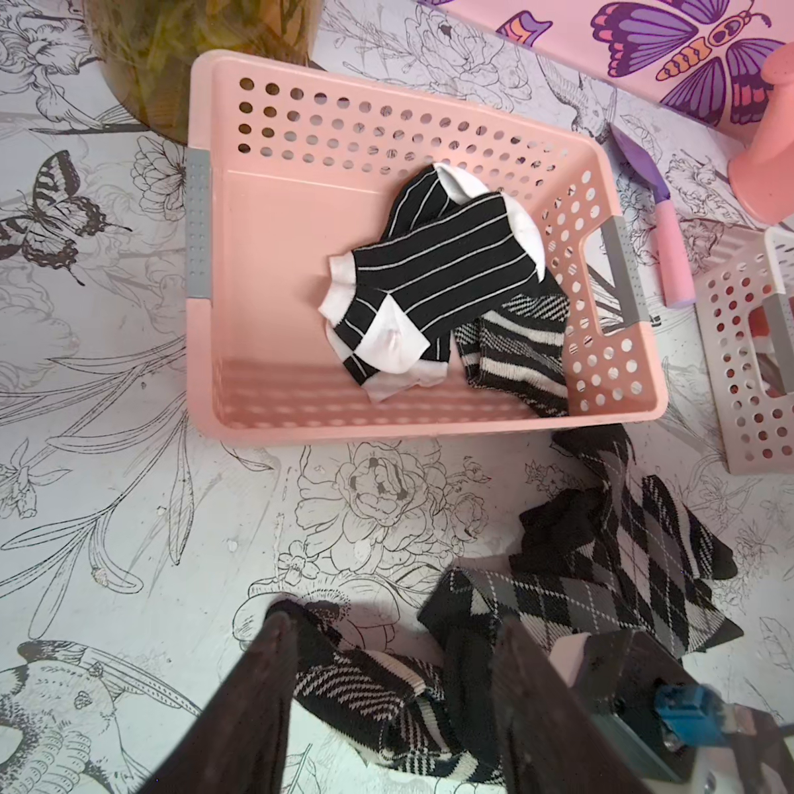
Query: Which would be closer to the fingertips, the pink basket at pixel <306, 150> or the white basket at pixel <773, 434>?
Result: The pink basket.
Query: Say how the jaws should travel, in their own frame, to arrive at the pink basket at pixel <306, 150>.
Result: 64 mm left, 87 mm up, 291 mm forward.
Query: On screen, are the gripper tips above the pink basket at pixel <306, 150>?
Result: No.
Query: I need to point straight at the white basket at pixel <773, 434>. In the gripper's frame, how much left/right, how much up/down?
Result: 324 mm right, 116 mm down.
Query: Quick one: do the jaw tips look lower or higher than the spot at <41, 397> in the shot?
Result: Lower.
